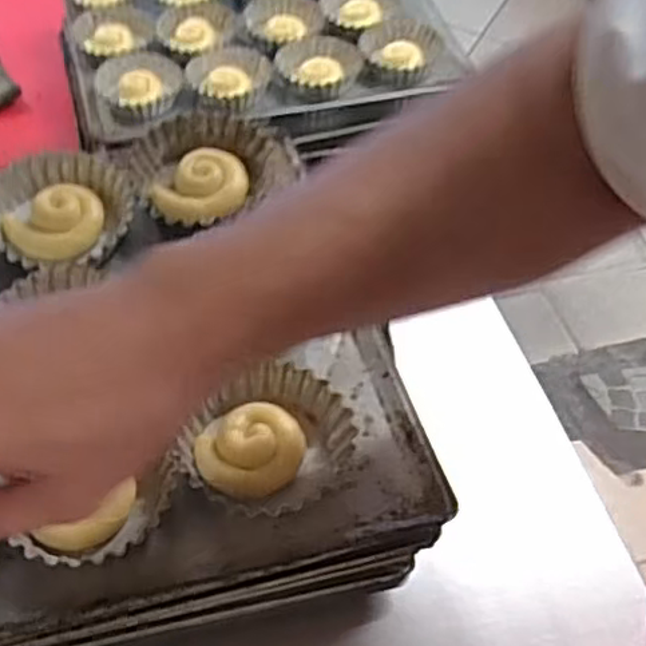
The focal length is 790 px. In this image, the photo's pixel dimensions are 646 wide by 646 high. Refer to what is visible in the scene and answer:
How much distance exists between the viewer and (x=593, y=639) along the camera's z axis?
20.04 inches

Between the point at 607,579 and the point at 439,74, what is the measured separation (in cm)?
66.0

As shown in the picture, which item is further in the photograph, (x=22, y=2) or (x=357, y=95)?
(x=22, y=2)

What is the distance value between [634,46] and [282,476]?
0.254m

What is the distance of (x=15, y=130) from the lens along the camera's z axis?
104.7 centimetres

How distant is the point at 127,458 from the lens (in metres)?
0.281

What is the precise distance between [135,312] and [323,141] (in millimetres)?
739

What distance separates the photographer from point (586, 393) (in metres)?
1.729

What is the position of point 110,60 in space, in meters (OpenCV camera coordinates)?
(-0.262, -0.311, 0.990)

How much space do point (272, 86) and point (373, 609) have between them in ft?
2.224

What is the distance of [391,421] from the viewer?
0.467m

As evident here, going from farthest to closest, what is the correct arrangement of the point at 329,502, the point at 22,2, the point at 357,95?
the point at 22,2, the point at 357,95, the point at 329,502

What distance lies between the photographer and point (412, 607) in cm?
50.2

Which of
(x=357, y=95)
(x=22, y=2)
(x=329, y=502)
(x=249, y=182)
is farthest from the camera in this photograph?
(x=22, y=2)

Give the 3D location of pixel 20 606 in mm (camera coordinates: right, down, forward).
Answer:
(-156, 146, 377)

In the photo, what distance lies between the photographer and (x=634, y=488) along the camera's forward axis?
158.3 cm

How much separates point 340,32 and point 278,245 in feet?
2.633

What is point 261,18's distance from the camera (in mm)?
1072

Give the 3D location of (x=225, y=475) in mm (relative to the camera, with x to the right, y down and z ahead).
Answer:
(-55, 85, 428)

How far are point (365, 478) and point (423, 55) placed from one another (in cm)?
70.2

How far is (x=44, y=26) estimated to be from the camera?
1608 mm
